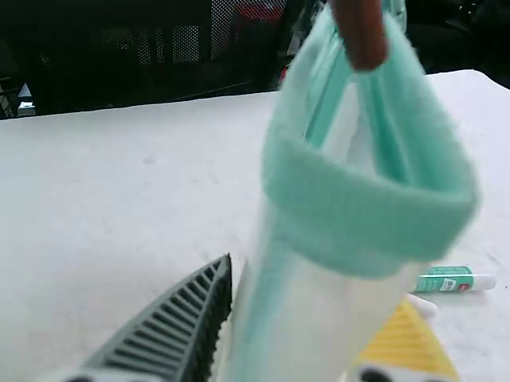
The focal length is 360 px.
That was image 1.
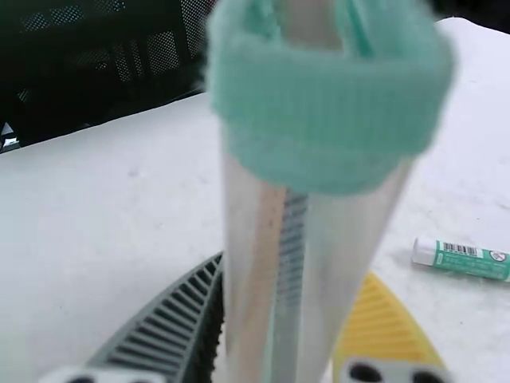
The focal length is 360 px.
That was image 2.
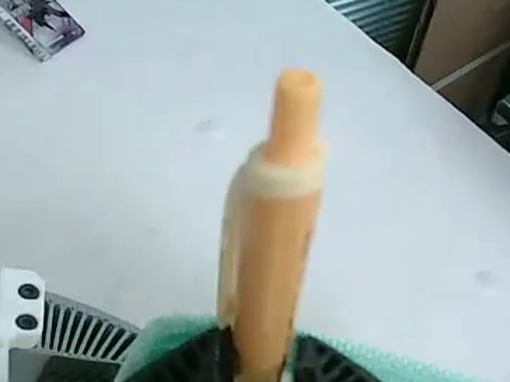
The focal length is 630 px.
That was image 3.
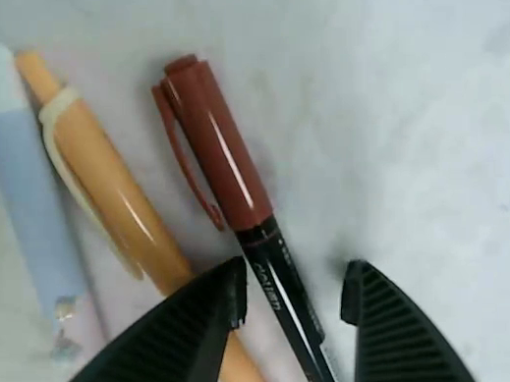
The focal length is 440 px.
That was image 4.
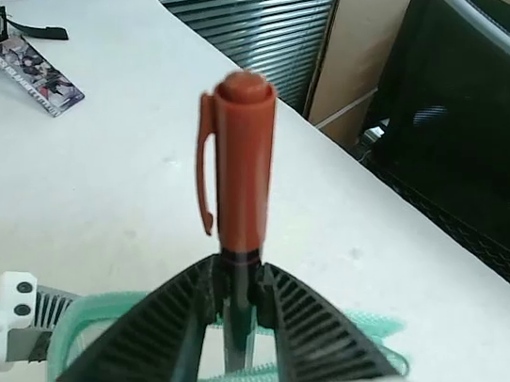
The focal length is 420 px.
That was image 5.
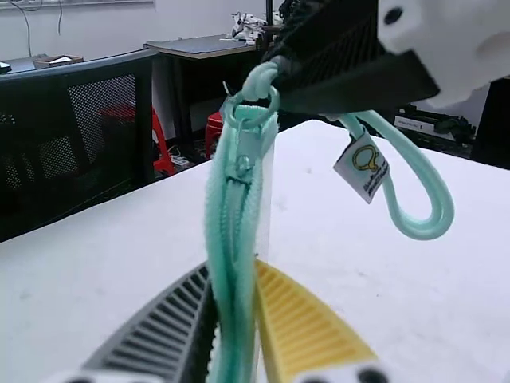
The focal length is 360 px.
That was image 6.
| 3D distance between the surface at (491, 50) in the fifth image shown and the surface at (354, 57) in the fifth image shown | 97.0cm. |
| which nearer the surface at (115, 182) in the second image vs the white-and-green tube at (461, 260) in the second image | The white-and-green tube at (461, 260) in the second image. |
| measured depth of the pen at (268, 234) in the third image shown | 11.0cm. |
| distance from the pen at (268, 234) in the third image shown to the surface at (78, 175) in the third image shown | 31.6cm. |
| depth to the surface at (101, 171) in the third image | 41.0cm. |
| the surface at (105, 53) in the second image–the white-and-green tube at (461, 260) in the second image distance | 55.7cm. |
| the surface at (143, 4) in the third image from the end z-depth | 12.0cm. |
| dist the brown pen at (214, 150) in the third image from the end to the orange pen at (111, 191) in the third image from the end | 3.3cm. |
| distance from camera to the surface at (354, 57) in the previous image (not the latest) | 139.6cm. |
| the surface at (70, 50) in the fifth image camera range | 58.2cm. |
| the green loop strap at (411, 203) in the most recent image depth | 50.3cm. |
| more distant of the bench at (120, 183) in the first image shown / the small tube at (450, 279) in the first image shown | The bench. |
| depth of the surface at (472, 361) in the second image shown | 22.6cm. |
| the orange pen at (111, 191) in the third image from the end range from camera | 13.0cm. |
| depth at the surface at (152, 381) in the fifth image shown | 8.2cm. |
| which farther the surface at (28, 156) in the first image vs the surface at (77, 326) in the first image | The surface at (28, 156) in the first image. |
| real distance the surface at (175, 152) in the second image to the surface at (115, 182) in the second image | 7.4cm. |
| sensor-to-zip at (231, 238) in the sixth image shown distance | 11.4cm. |
